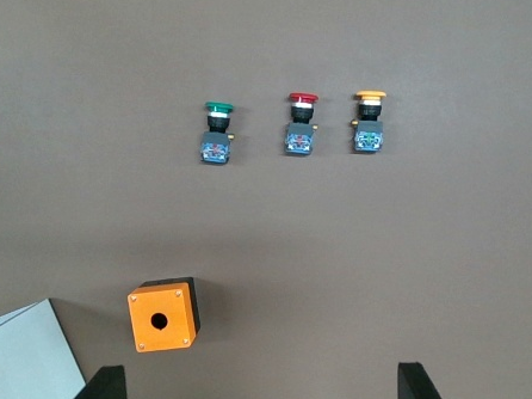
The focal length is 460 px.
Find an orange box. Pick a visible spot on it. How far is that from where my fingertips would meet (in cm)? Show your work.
Where the fingertips would meet: at (262, 372), depth: about 16.4 cm
Orange box: at (164, 304), depth: about 58.8 cm
Ahead = object depth - fingertip depth = 58.8 - 16.4 = 42.4 cm
Right of the fingertips: about -15.3 cm
Down from the fingertips: about 6.8 cm
Straight-line distance = sqrt(ahead^2 + right^2 + down^2) = sqrt(42.4^2 + (-15.3)^2 + 6.8^2) = 45.6 cm
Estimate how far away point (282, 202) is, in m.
0.635
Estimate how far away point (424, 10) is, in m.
0.603
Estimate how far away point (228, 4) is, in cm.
60.7
